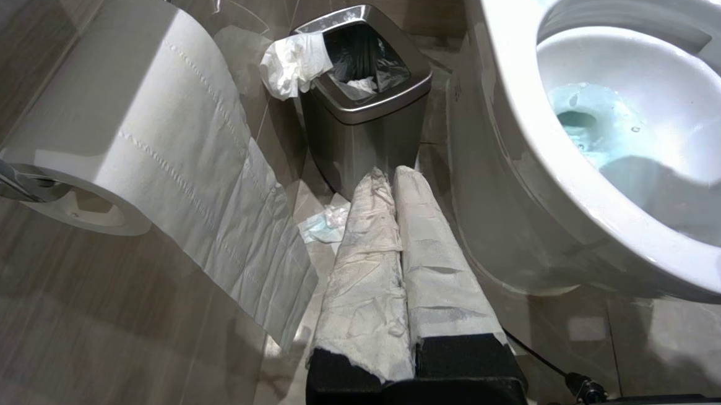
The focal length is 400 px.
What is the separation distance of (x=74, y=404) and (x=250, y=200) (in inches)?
7.58

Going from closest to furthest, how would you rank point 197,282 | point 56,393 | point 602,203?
point 56,393
point 602,203
point 197,282

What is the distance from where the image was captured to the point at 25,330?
0.231 m

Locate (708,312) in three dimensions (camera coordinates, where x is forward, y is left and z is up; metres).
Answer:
(0.728, -0.630, -0.200)

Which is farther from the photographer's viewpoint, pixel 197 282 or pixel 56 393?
pixel 197 282

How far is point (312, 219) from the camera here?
0.820 m

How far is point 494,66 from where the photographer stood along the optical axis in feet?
1.539

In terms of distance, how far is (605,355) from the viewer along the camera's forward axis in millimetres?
693

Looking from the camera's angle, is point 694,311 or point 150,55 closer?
point 150,55

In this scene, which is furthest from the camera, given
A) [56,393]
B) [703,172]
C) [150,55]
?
[703,172]

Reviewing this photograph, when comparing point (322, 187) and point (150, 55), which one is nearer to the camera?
point (150, 55)

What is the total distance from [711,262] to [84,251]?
19.24 inches

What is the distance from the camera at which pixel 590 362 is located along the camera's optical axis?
0.687m

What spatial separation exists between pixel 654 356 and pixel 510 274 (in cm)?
28.8

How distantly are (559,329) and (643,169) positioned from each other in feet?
1.030

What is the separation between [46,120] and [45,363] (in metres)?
0.181

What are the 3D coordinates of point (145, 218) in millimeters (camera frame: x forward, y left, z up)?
(170, 92, -7)

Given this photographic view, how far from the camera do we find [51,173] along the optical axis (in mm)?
145

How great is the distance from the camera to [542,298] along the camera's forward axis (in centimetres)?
74.3

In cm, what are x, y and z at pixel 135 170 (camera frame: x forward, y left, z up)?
(16.2, 9.2, 1.3)

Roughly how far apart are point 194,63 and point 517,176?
1.151 ft

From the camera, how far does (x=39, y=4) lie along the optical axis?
211 mm

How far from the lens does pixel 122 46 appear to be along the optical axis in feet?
0.560
